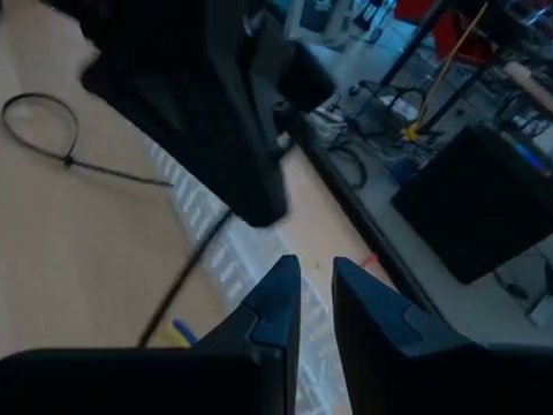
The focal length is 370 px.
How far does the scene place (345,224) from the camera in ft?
1.51

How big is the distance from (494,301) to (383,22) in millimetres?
2184

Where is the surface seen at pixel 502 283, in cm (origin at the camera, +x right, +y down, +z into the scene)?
(132.8, 44.3, 219.0)

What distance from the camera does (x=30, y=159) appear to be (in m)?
0.29

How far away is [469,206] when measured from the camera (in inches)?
69.45

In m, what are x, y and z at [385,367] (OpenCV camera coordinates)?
(0.019, 0.027, 0.064)

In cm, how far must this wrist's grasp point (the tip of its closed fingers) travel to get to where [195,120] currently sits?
7.3

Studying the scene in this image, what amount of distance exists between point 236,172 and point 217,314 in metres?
0.19

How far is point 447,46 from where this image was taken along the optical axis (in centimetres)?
214.4

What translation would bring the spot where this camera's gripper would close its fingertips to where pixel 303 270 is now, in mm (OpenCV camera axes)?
(17, 44, 269)

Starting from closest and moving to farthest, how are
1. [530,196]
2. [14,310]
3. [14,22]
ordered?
1. [14,310]
2. [14,22]
3. [530,196]

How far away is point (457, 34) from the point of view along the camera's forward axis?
2.09 metres

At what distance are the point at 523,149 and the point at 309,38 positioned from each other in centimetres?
131.0

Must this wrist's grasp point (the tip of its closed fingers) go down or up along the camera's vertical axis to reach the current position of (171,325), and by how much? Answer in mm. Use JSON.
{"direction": "down", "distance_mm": 67}

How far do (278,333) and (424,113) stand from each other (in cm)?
245.7

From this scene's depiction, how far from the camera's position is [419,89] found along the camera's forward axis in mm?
2337

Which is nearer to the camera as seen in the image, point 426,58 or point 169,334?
point 169,334

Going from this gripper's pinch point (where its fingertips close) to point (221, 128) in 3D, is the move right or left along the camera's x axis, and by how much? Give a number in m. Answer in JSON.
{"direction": "left", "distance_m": 0.030}

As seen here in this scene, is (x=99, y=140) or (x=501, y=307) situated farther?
(x=501, y=307)

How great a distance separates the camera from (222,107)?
13.6cm

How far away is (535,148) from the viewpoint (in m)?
2.08

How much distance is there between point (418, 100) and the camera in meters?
2.33

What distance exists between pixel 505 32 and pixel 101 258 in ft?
6.76

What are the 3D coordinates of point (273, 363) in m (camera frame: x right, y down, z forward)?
(0.000, 0.022, 0.054)

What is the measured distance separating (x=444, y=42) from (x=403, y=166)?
0.75 m

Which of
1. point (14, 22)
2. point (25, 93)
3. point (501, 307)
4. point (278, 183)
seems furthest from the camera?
point (501, 307)

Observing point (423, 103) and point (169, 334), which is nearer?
point (169, 334)
